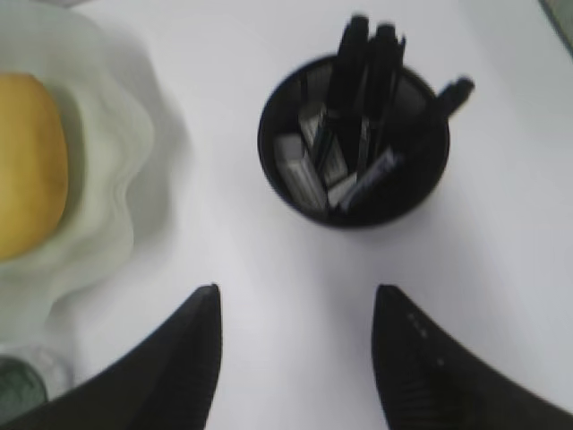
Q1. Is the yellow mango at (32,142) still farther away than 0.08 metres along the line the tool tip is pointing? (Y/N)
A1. Y

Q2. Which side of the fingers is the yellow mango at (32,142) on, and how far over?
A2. It's 0.150 metres to the left.

